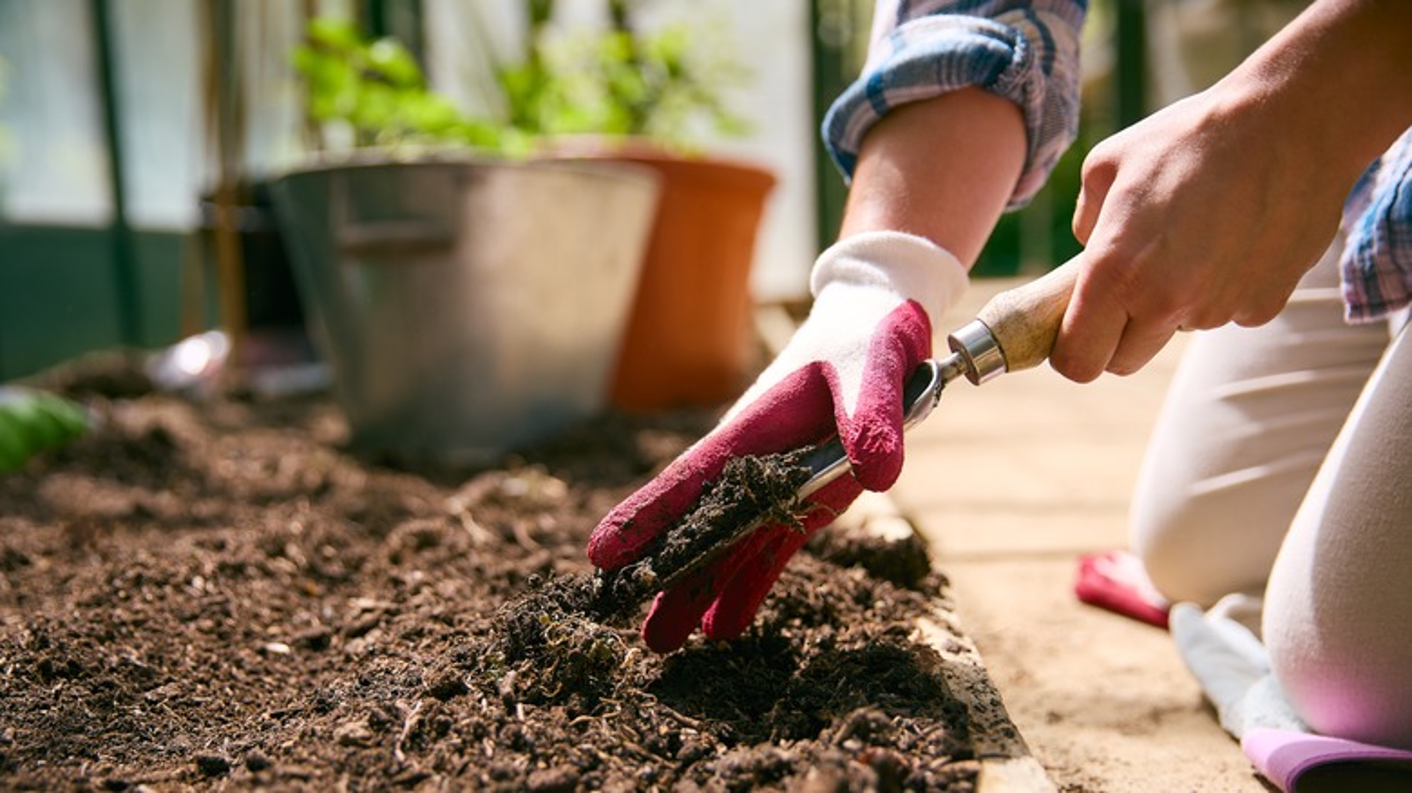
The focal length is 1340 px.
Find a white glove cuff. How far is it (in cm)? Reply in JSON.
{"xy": [895, 268], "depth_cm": 59.5}
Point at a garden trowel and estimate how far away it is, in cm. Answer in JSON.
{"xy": [969, 359], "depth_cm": 54.4}
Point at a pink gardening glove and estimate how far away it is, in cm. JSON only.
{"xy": [795, 417], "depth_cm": 56.4}
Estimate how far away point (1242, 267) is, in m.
0.513
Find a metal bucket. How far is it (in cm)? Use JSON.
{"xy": [466, 294], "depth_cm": 108.5}
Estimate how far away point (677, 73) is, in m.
1.517
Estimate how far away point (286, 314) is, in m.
1.821
